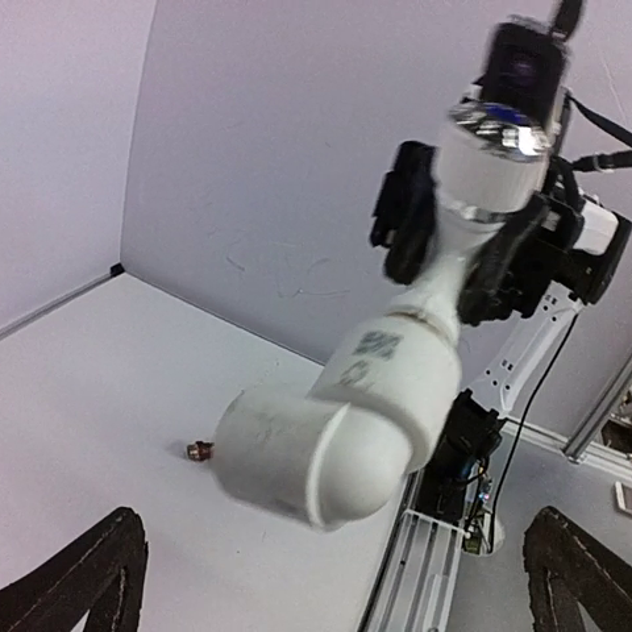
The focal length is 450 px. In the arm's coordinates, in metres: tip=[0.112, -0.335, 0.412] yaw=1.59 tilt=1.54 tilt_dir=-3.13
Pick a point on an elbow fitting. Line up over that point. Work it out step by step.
Elbow fitting: at (327, 449)
Going straight down, the gripper lands at: (341, 535)
Offset right in the picture ≈ -0.008 m
Offset up in the picture ≈ 0.011 m
Picture right, in the arm's axes = (cos(yaw), sin(yaw)) = (cos(1.59), sin(1.59)) = (-0.019, 1.000)
Picture up, in the arm's axes = (-sin(yaw), cos(yaw)) = (-1.000, -0.019)
Move = offset right × picture right + offset up × picture up = -0.008 × (-0.019, 1.000) + 0.011 × (-1.000, -0.019) = (-0.011, -0.008) m
Target = tip + move = (0.112, -0.335) + (-0.011, -0.008) = (0.101, -0.343) m
Length of the move = √((-0.011)² + (-0.008)²) = 0.014 m
Lined up before the move (within 0.02 m)? 0.014 < 0.02, so yes
